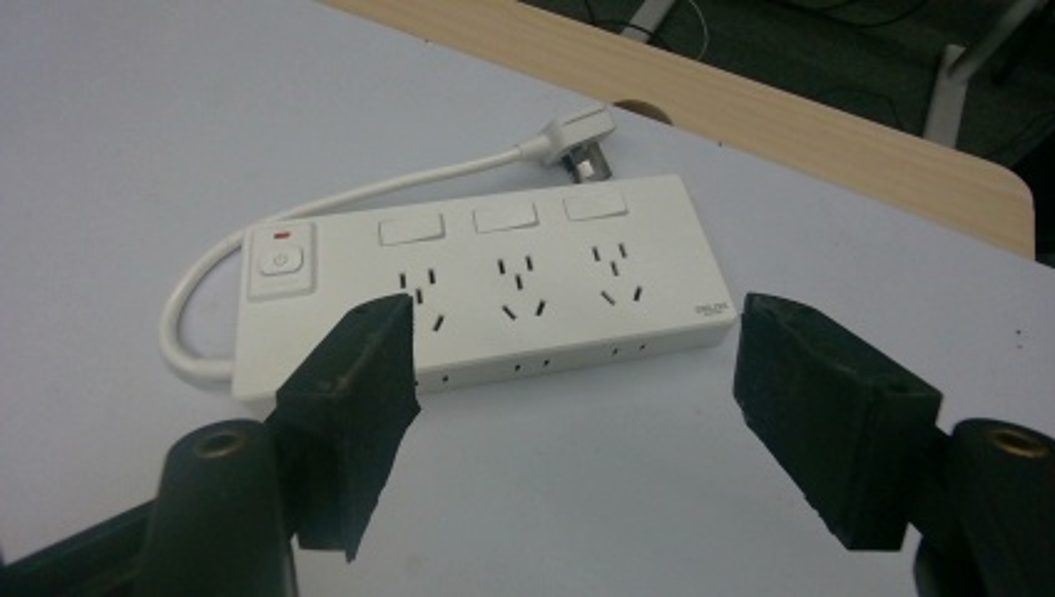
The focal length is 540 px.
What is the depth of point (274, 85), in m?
0.33
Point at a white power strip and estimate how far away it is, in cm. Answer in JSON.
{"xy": [561, 279], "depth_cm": 24.2}
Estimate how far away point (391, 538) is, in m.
0.21
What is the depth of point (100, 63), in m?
0.34
